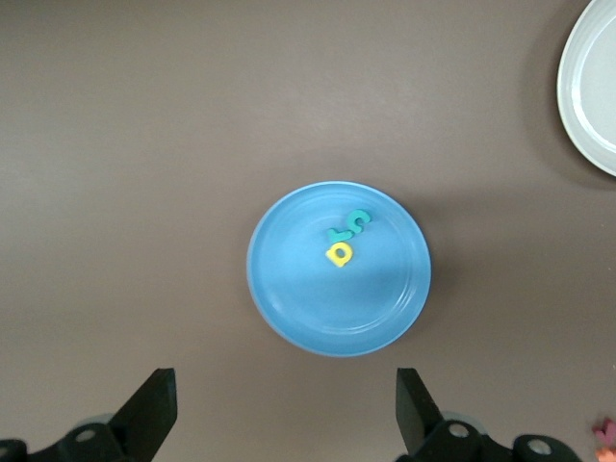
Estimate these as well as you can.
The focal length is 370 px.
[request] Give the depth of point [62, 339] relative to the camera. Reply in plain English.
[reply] The camera sees point [62, 339] at a depth of 0.498 m.
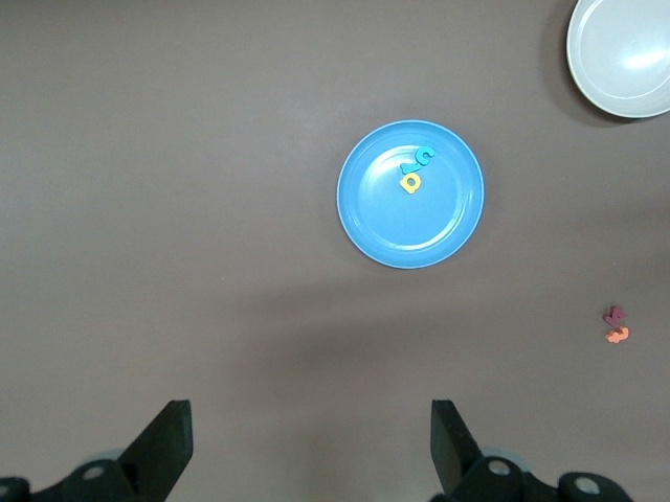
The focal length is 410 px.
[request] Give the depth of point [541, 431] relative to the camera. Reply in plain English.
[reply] The camera sees point [541, 431] at a depth of 0.615 m.
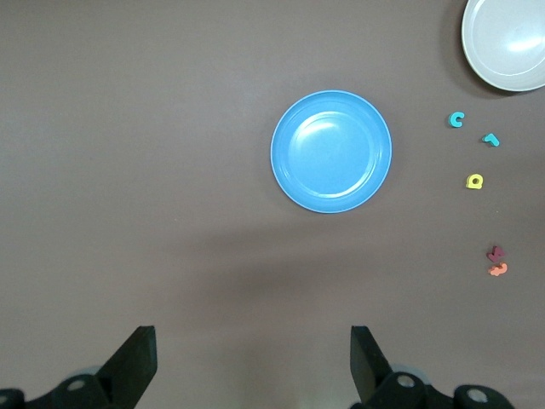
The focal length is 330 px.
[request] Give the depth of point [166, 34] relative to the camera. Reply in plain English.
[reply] The camera sees point [166, 34] at a depth of 0.522 m.
